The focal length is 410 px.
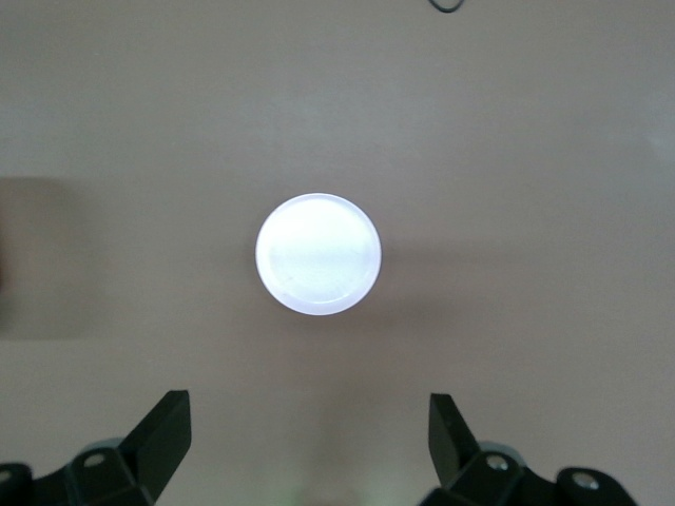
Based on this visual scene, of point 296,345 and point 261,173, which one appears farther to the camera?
point 296,345

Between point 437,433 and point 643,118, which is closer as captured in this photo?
point 437,433

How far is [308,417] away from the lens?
2.216 feet

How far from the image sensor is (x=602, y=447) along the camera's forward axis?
67.9cm

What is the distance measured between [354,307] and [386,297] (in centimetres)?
5.2

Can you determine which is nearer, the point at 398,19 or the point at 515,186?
the point at 398,19

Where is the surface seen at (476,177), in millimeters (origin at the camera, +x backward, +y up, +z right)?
(-604, 114, 202)

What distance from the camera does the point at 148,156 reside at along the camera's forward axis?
1.984ft

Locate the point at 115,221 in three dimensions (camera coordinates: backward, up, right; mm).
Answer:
(-623, 50, -345)

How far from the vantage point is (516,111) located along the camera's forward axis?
587 mm

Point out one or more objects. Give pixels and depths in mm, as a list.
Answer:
- white plate [319,254]: 623 mm

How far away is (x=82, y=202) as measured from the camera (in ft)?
2.027

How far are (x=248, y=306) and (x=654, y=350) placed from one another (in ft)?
2.143

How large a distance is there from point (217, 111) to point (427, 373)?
51.8 cm

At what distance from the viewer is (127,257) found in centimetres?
63.2

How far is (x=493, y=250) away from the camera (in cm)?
62.3

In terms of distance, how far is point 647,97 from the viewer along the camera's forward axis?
0.582 m

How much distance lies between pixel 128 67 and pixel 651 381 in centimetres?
94.4
